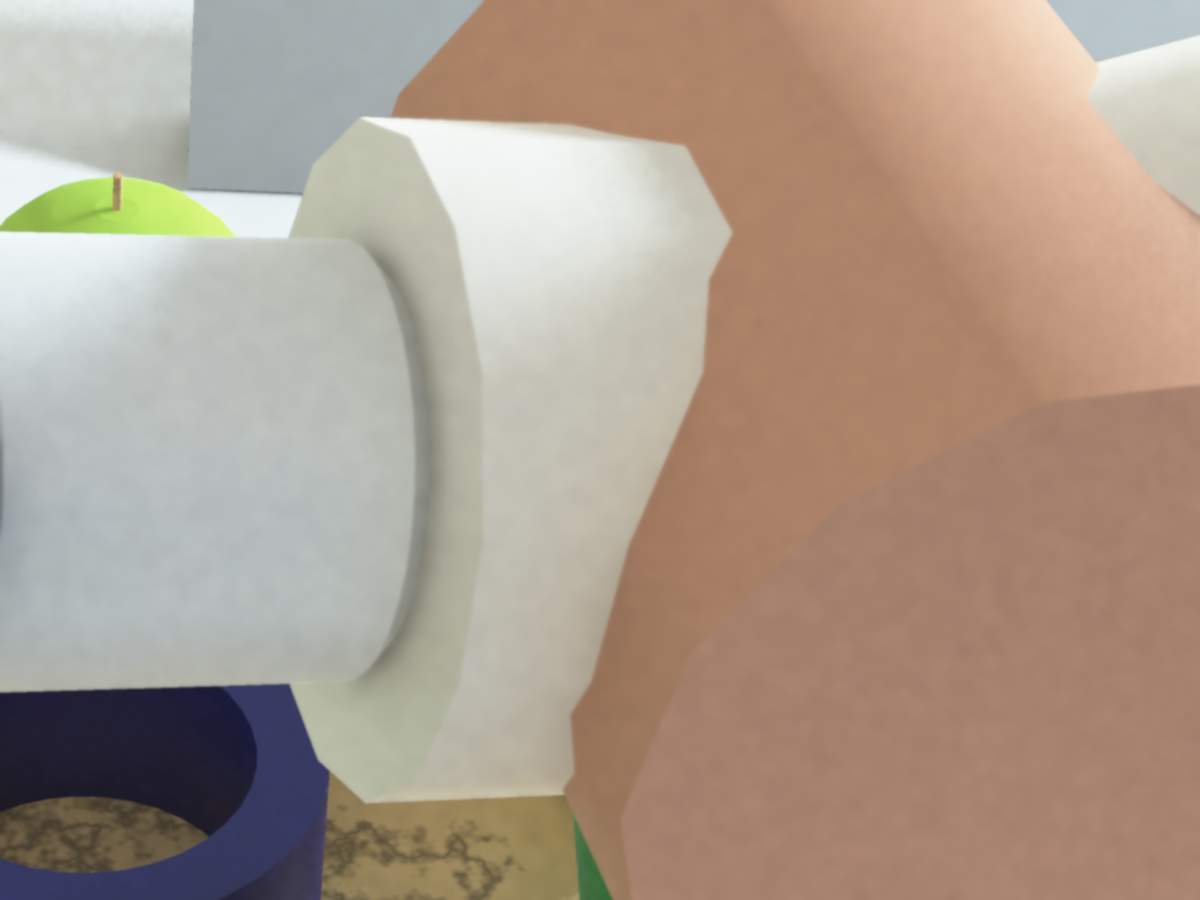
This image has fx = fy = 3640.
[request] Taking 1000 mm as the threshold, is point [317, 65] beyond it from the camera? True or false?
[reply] true
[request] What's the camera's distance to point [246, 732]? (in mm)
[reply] Its depth is about 823 mm.
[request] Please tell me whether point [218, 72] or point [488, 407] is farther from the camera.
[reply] Farther: point [218, 72]
